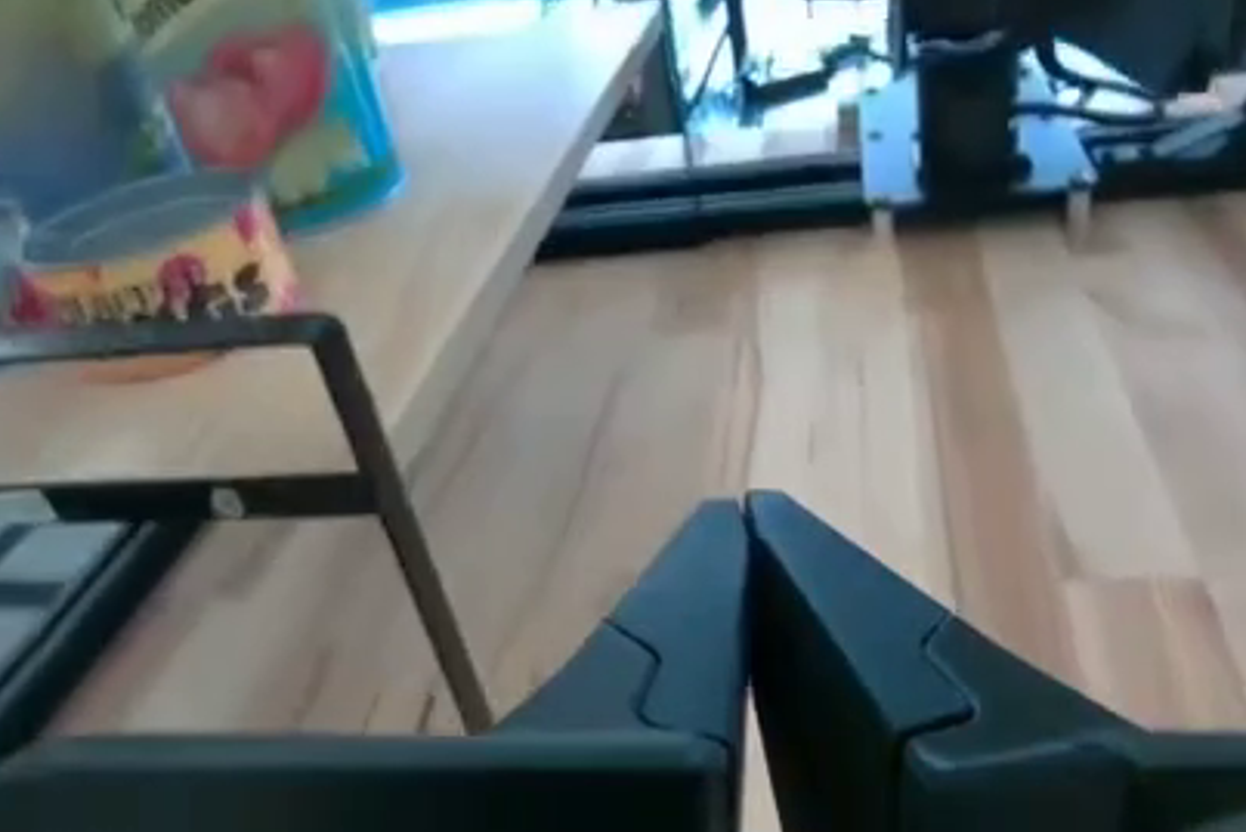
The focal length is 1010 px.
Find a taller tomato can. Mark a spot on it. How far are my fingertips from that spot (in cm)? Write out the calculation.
Where the fingertips would meet: pixel (736, 538), depth ≈ 11.0 cm
Taller tomato can: pixel (233, 7), depth ≈ 28.3 cm
Forward = object depth - fingertip depth = 28.3 - 11.0 = 17.3 cm
Right of the fingertips ≈ -12.7 cm
Down from the fingertips ≈ -12.0 cm
Total distance = sqrt(forward^2 + right^2 + down^2) = sqrt(17.3^2 + (-12.7)^2 + (-12.0)^2) = 24.6 cm
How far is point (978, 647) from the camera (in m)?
0.070
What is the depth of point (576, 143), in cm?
36.0
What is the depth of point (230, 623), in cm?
38.9
